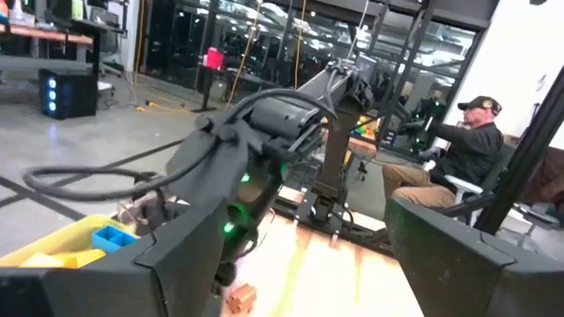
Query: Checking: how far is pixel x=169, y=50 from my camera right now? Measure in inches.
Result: 201.4
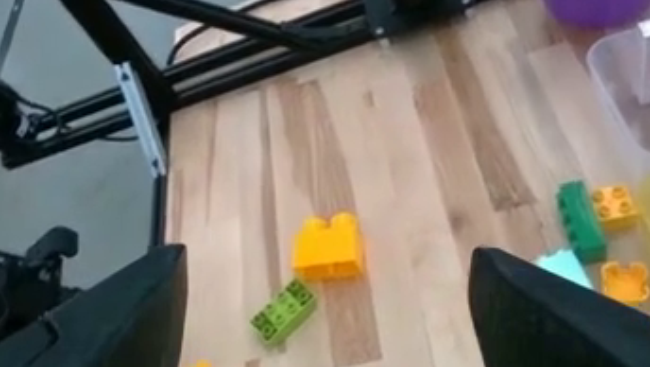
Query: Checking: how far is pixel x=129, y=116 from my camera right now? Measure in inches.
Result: 33.3
